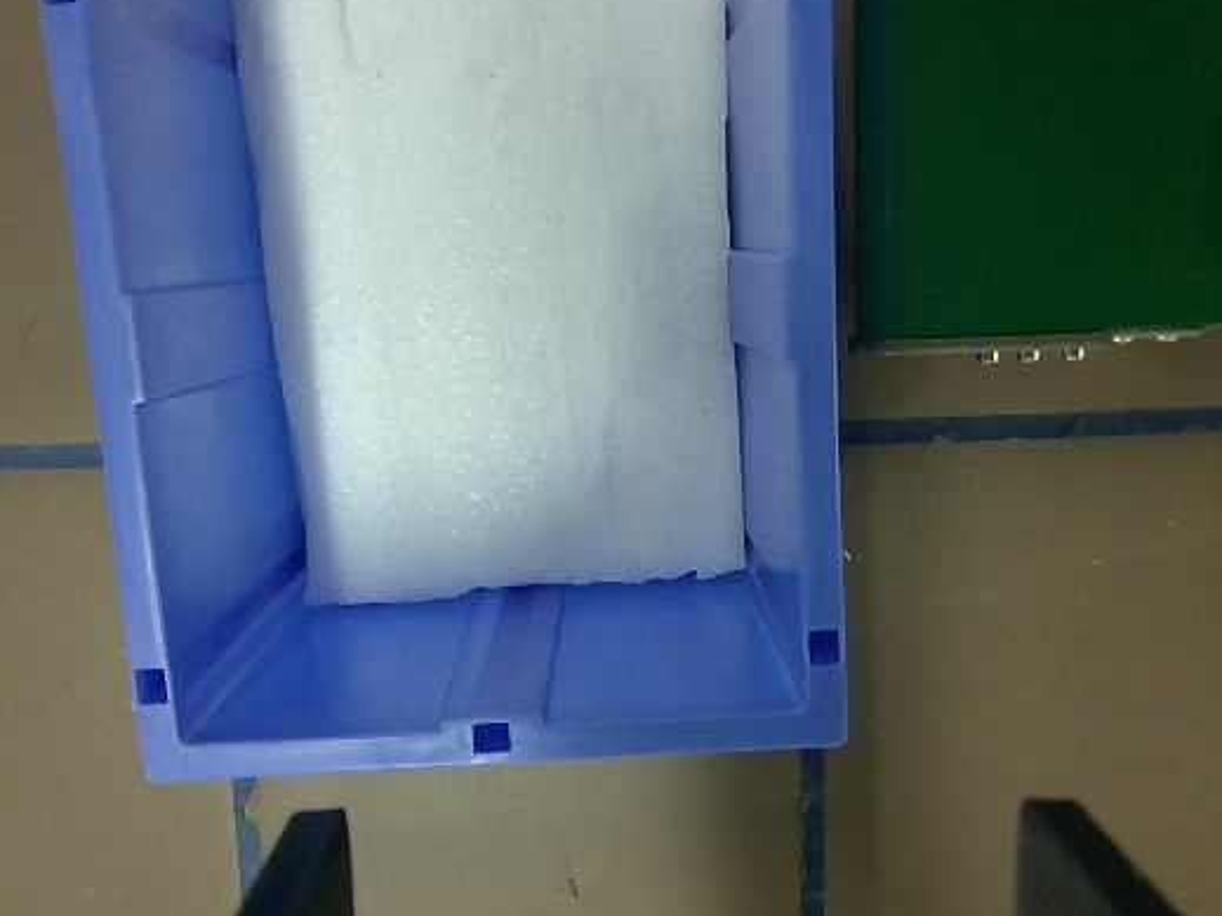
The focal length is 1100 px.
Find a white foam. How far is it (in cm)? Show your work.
Location: (481, 52)
Endpoints: (263, 244), (724, 211)
Apparent size = √((724 - 263)² + (244 - 211)²) = 462 px
Actual size ≈ 16.6 cm
Distance = focal length · actual size / apparent size = 1100 · 16.6 / 462 = 39.5 cm
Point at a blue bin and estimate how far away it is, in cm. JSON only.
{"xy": [257, 681], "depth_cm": 36.1}
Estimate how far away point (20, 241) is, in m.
0.424
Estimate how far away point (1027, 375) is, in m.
0.433
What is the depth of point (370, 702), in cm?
34.4
